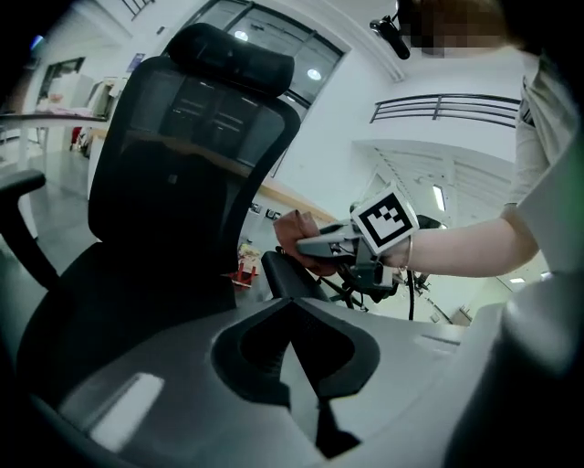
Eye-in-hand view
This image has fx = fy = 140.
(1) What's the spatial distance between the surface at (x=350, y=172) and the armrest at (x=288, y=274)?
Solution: 3.38 meters
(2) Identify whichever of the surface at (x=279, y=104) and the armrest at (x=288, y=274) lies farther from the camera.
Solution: the surface at (x=279, y=104)
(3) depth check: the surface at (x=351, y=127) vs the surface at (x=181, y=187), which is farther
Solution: the surface at (x=351, y=127)
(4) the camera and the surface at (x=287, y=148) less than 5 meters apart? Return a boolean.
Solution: true
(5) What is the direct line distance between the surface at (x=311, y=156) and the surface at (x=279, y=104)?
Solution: 2.59 meters
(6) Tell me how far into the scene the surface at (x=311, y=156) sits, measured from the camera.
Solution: 2.57 meters
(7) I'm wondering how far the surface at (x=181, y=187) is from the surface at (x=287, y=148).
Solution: 2.61 meters
